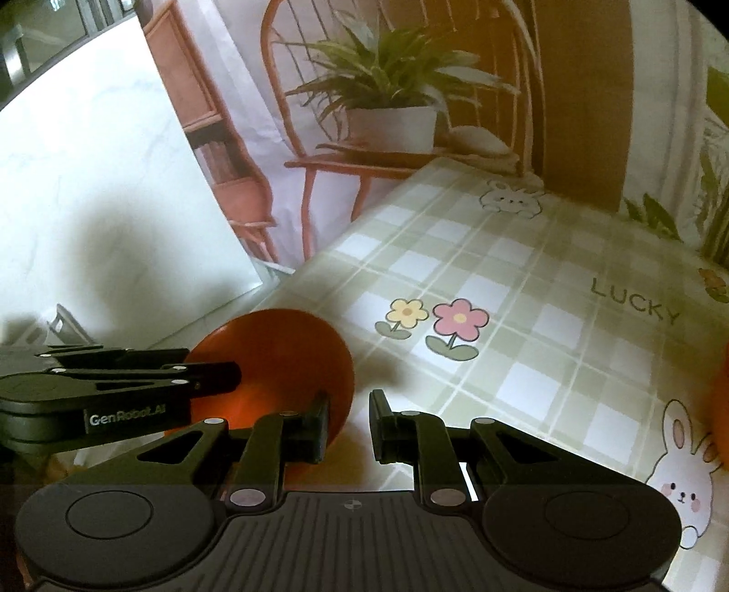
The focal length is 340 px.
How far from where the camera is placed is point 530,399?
188 mm

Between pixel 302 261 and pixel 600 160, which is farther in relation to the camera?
pixel 302 261

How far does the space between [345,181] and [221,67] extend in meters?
0.327

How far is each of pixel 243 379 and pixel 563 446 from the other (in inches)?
7.68

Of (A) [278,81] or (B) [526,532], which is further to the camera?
(A) [278,81]

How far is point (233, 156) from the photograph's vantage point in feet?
2.108

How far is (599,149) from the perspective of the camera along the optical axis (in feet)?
0.943

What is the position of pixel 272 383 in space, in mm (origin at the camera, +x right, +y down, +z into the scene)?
(-45, 37, 191)

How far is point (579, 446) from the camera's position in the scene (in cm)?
15.9

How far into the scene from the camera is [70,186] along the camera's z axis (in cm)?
66.3

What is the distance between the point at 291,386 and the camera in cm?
18.7

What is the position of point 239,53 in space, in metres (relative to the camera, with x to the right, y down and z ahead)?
(-0.185, -0.445, 0.421)

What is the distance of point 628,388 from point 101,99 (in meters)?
1.123

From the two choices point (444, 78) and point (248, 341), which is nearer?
point (248, 341)

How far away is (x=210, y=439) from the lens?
0.076 m

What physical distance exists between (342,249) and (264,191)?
0.457m

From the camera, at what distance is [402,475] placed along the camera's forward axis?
176 mm

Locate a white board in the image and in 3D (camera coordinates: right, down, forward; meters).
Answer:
(91, 205), at (-0.741, -0.324, 0.732)
